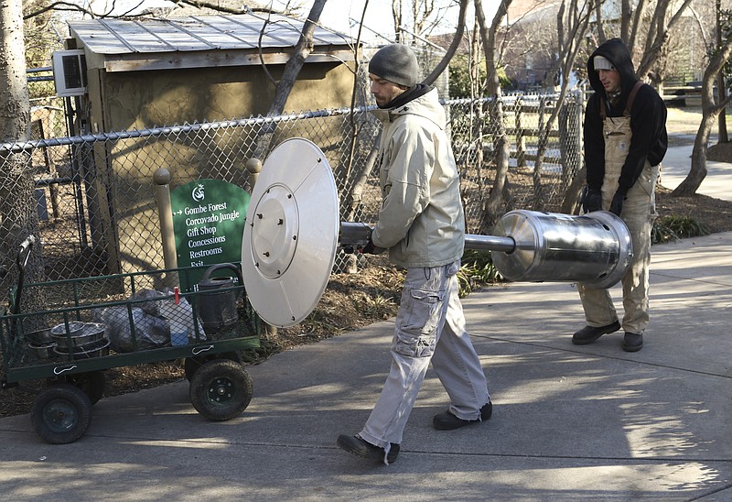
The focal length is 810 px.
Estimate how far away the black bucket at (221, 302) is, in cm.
434.8
